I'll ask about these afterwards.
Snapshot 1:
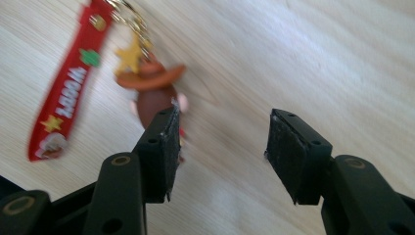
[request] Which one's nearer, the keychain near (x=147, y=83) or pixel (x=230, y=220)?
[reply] The keychain near (x=147, y=83)
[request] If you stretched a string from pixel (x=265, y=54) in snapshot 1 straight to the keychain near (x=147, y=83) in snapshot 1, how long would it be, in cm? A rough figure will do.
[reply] Approx. 8cm
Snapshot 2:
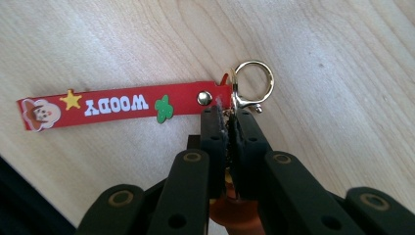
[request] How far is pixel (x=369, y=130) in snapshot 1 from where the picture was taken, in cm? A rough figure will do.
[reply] Approx. 16cm
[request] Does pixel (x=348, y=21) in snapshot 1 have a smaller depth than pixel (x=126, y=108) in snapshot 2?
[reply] Nope
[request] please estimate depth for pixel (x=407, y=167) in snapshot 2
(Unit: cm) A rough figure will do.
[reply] Approx. 13cm
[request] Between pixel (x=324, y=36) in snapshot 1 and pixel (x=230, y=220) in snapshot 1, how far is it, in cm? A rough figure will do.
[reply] Approx. 15cm
